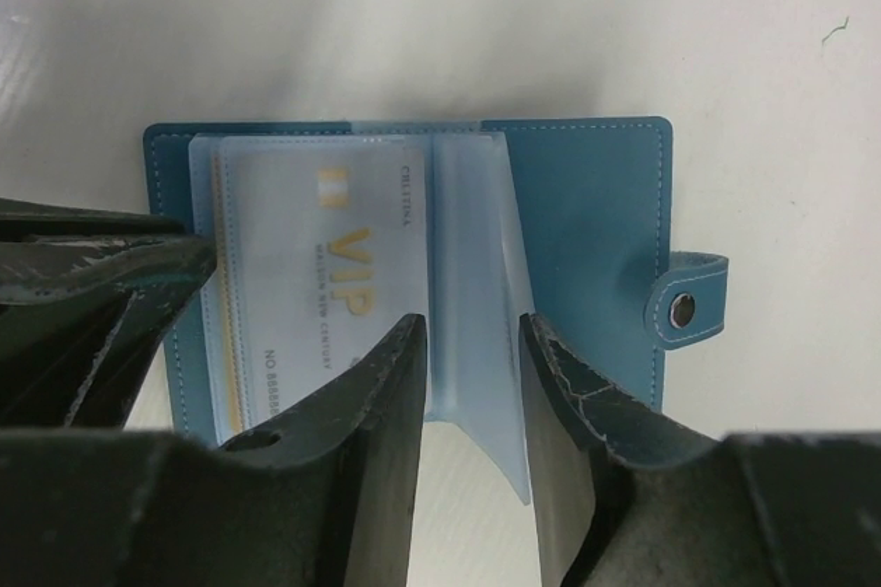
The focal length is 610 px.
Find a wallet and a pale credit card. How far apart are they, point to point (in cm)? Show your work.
Wallet: pixel (531, 198), depth: about 17.6 cm
Pale credit card: pixel (321, 202), depth: about 17.1 cm
Gap in the image plane: about 6.0 cm
Depth gap = 17.6 - 17.1 = 0.5 cm
Straight-line distance = sqrt(gap in the image plane^2 + depth gap^2) = sqrt(6.0^2 + 0.5^2) = 6.0 cm
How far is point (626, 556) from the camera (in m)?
0.057
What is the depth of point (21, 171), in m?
0.160
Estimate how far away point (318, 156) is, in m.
0.168
